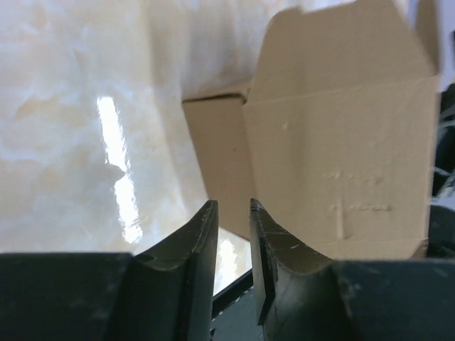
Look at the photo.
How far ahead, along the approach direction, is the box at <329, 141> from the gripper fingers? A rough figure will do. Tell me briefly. The along-axis distance from the fingertips to the box at <329, 141> works out to 0.03 m.
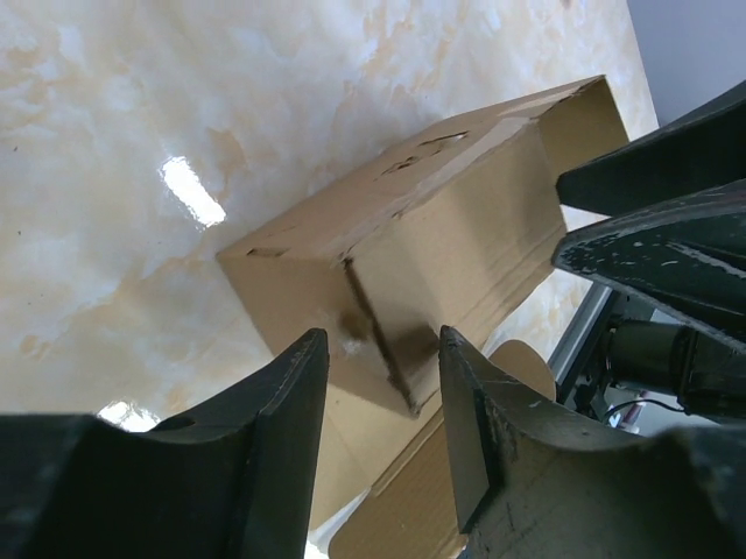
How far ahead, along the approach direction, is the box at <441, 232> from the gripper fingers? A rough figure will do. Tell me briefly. The along-axis distance from the fingertips to the box at <441, 232> works out to 0.03 m.
